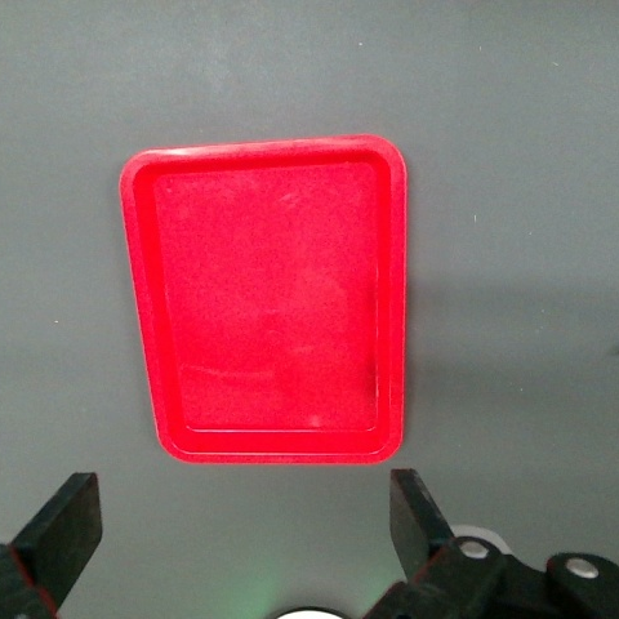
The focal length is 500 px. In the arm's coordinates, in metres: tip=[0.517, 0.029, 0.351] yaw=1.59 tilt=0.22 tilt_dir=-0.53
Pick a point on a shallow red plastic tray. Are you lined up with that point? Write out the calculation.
Shallow red plastic tray: pixel (397, 310)
Going straight down, the gripper lands at: (309, 279)
Error right in the image: about 0.088 m
Error up in the image: about -0.026 m
Image right, in the arm's axes = (cos(yaw), sin(yaw)) = (cos(1.59), sin(1.59)) = (-0.019, 1.000)
Image up, in the arm's axes = (-sin(yaw), cos(yaw)) = (-1.000, -0.019)
Move = error right * image right + error up * image up = 0.088 * (-0.019, 1.000) + (-0.026) * (-1.000, -0.019) = (0.024, 0.088) m
New position = tip + move = (0.517, 0.029) + (0.024, 0.088) = (0.541, 0.117) m
Length of the move = sqrt(0.024^2 + 0.088^2) = 0.091 m
Lined up (within 0.02 m)? 0.091 >= 0.02, so no
